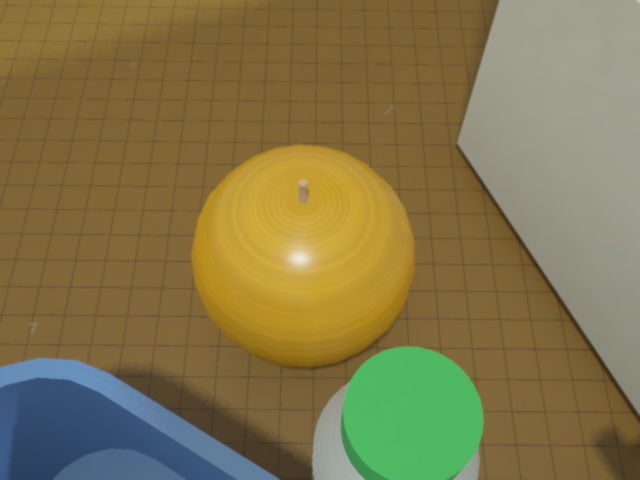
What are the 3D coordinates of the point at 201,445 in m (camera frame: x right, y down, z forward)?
(-0.029, 0.051, 0.176)

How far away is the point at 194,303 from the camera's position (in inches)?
11.14

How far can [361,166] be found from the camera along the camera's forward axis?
0.788ft

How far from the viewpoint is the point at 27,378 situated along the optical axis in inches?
7.24

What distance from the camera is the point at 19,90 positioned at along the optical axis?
336 millimetres

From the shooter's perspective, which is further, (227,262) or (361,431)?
(227,262)

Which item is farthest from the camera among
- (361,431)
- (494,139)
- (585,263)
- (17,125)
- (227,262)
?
(17,125)

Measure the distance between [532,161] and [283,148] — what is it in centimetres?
9.3

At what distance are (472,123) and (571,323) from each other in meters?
0.091

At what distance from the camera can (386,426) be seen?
0.491 feet

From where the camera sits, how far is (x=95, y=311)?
0.281 metres

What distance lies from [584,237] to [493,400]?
0.069m

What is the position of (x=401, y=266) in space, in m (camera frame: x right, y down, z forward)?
(0.027, 0.009, 0.232)

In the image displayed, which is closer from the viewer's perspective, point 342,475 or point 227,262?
point 342,475

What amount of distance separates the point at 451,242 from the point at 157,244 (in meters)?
0.124

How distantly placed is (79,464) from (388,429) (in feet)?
0.477

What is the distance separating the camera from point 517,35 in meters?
0.243

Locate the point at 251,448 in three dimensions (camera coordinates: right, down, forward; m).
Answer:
(-0.025, 0.075, 0.255)

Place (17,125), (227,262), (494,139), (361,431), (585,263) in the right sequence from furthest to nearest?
(17,125)
(494,139)
(585,263)
(227,262)
(361,431)

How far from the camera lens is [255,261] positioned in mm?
217

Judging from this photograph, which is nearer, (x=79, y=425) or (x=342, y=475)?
(x=342, y=475)

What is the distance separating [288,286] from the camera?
8.49 inches

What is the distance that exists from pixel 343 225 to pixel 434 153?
0.117 metres
